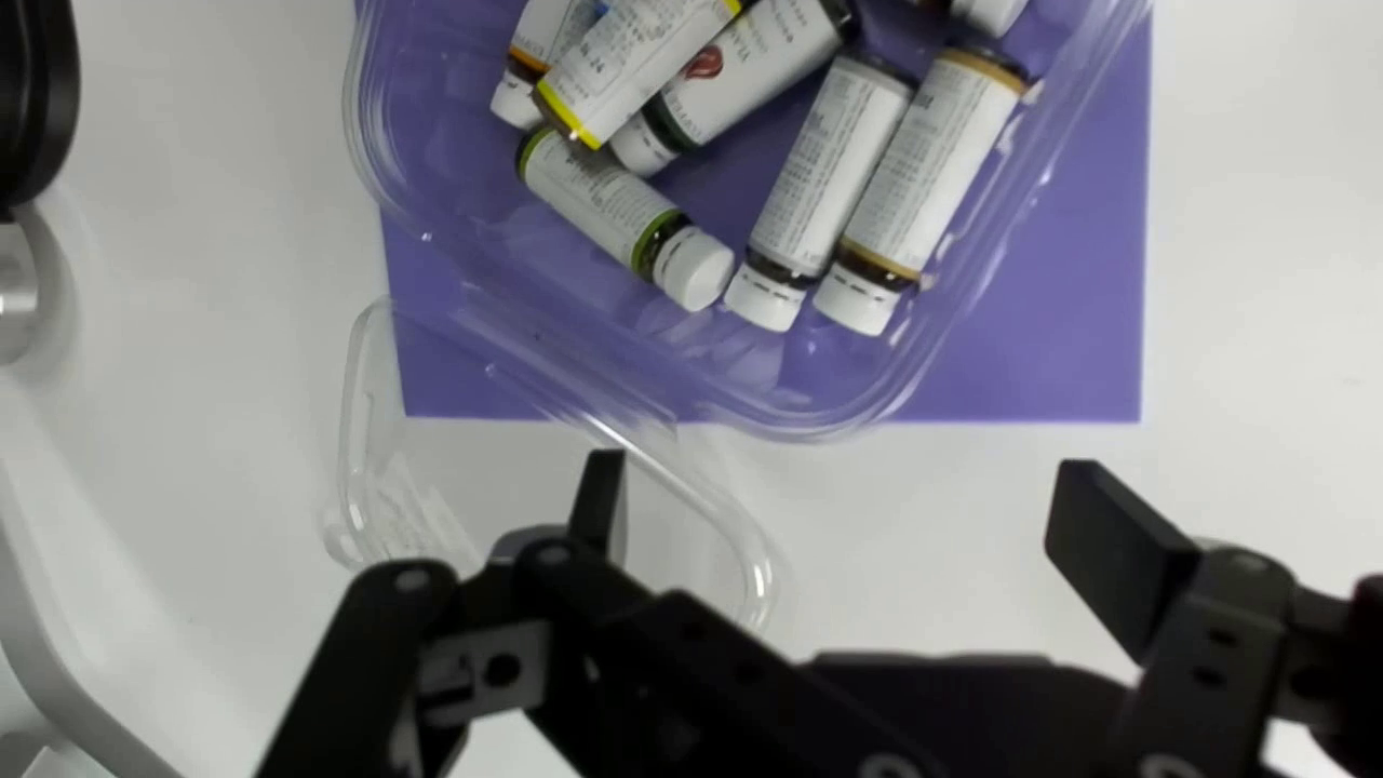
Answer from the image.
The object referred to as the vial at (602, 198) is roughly 0.081 metres long.
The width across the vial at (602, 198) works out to 0.024 metres.
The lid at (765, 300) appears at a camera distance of 0.234 metres.
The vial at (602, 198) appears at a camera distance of 0.241 metres.
